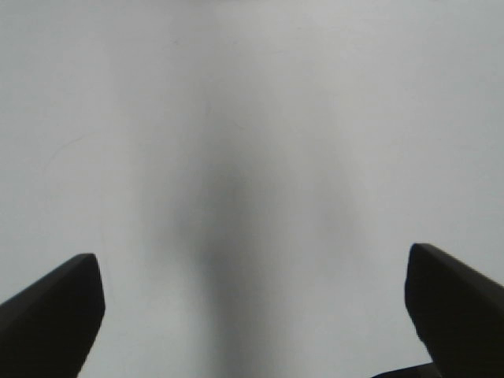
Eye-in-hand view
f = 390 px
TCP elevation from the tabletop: 6.8in
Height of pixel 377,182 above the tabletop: 0.0in
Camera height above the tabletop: 11.6in
